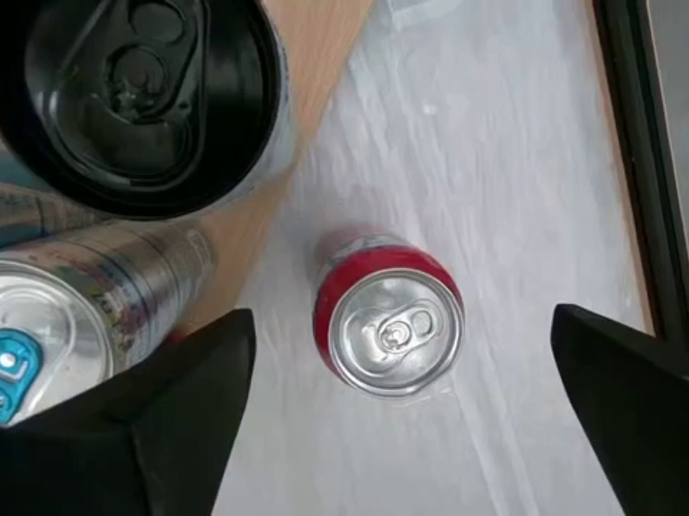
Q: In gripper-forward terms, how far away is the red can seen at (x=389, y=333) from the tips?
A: 7 cm from the fingertips.
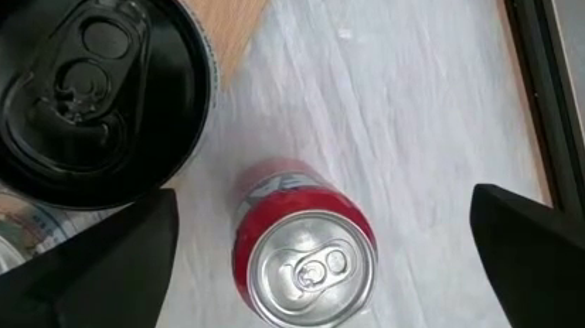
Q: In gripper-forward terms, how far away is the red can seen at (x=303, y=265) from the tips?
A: 6 cm from the fingertips.
